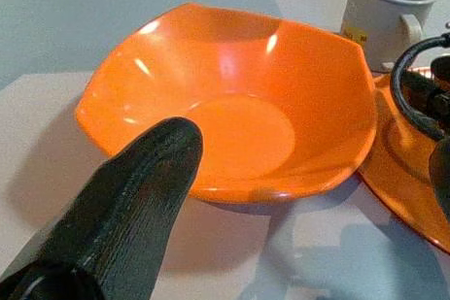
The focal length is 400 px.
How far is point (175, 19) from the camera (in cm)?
30.9
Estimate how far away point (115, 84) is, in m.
0.260
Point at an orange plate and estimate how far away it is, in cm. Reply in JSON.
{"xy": [275, 90], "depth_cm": 32.2}
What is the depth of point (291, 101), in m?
0.316
